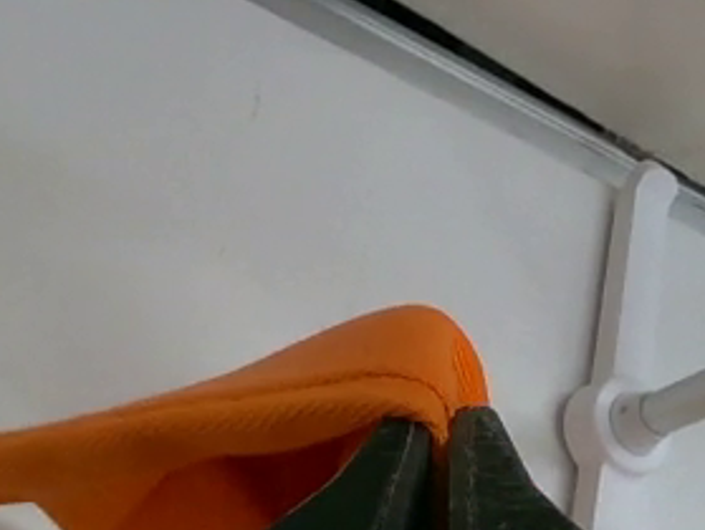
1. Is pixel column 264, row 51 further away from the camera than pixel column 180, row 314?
yes
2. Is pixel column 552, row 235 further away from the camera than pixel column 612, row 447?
yes
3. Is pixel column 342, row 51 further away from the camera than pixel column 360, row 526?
yes
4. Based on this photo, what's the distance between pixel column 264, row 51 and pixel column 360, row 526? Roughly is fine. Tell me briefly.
502 mm
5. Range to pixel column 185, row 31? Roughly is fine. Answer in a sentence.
I'd estimate 559 mm.
